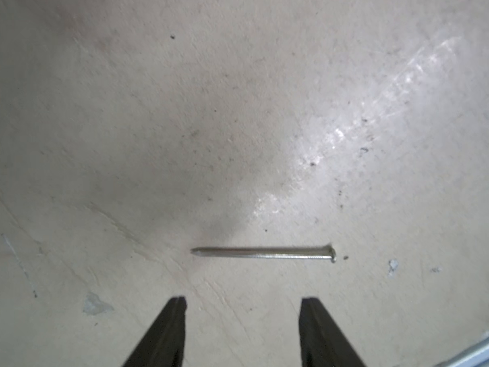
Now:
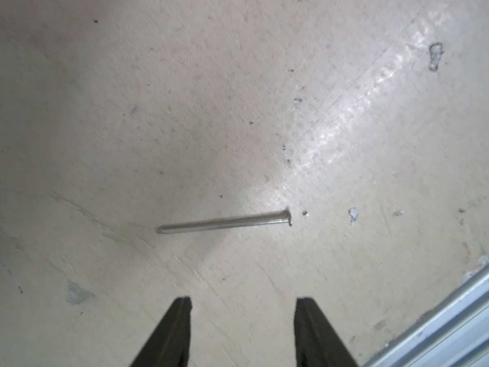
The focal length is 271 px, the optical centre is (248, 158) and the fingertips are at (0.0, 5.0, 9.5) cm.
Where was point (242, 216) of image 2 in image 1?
[282, 247]
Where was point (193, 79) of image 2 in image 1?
[263, 112]
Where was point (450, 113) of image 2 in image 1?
out of view
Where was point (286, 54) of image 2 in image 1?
[363, 103]
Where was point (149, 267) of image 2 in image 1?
[177, 288]
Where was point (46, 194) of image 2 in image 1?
[82, 203]
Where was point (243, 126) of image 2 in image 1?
[304, 166]
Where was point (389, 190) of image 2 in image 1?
[432, 247]
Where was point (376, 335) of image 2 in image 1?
out of view
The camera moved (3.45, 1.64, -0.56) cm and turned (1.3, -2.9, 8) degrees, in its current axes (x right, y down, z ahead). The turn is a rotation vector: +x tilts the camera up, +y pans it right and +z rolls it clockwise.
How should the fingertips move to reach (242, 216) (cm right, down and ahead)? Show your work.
Same point in image 1: (282, 247)
Lens distortion: small
With the camera's turn undone = (282, 247) rotated by (-1.3, 2.9, -8) degrees = (309, 248)
Shift in x = 309 - 242 = 67 px
Pixels from centre = 309 - 248 = 61 px
Depth = (focal length * move right - pixels from centre * move ahead) / shift = (271 * 3.45 - 61 * (-0.56)) / 67 = (934.95 - (-34.16)) / 67 = 969.11 / 67 = 14.5 cm
Right of the camera ~ -0.3 cm
Down from the camera ~ 2.9 cm
Offset = (right, down, depth) - fingertips = (-0.3, 2.9, 14.5) - (0.0, 5.0, 9.5) = (-0.3, -2.1, 5.0) cm
Is that point where the fingertips would close? no
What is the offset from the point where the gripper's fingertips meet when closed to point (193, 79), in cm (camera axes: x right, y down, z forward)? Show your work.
Same point in image 1: (263, 112)
Lens distortion: small
With the camera's turn undone = (263, 112) rotated by (-1.3, 2.9, -8) degrees = (271, 116)
Shift in x = 271 - 193 = 78 px
Pixels from centre = 271 - 248 = 23 px
Depth = (focal length * move right - pixels from centre * move ahead) / shift = (271 * 3.45 - 23 * (-0.56)) / 78 = (934.95 - (-12.88)) / 78 = 947.83 / 78 = 12.2 cm
Right of the camera ~ -2.4 cm
Down from the camera ~ -3.3 cm
Offset = (right, down, depth) - fingertips = (-2.4, -3.3, 12.2) - (0.0, 5.0, 9.5) = (-2.4, -8.3, 2.7) cm
Is that point where the fingertips would close? no
